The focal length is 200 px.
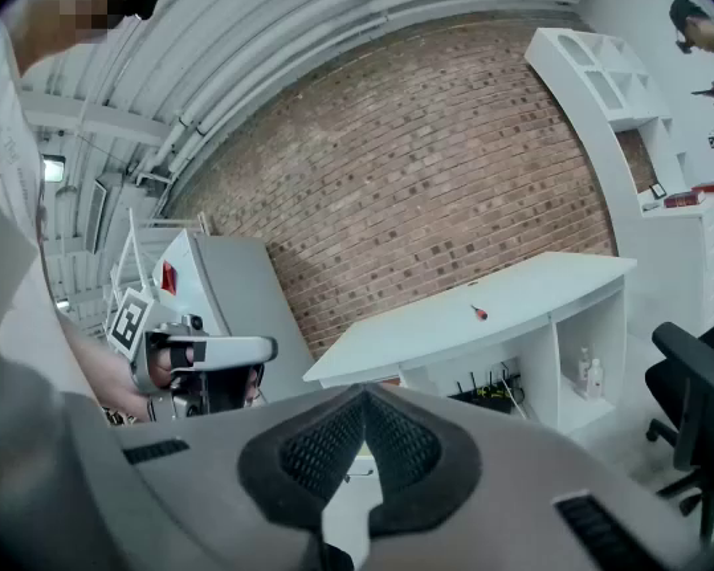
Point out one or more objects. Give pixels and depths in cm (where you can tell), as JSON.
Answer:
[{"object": "small red-handled screwdriver", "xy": [480, 313], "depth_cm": 55.7}, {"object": "black chair", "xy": [713, 398]}, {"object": "brick wall", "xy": [441, 154], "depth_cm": 94.4}, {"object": "white tabletop", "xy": [534, 289], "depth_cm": 54.5}]

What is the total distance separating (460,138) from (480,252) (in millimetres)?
664

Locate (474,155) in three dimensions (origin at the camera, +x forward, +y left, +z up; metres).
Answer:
(0.891, -0.650, 0.726)

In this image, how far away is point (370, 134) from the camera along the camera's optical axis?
40.70 inches

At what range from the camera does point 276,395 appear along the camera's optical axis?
922 mm

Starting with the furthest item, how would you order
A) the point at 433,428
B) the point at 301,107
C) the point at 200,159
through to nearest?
the point at 200,159 > the point at 301,107 > the point at 433,428

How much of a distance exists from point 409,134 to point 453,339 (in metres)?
1.13

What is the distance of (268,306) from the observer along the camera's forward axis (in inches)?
44.55

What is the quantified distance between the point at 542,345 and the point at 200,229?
7.512ft

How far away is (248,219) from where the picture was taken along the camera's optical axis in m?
1.38

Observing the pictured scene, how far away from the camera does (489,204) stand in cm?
91.9

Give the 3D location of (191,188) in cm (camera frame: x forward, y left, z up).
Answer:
(153.6, 163.3, 94.6)

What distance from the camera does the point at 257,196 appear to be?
52.09 inches

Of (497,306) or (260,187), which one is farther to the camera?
(260,187)

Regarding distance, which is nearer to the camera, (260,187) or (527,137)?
(527,137)

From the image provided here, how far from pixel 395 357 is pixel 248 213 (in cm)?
144.6

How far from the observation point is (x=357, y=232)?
3.815ft

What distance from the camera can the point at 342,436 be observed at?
0.300 feet
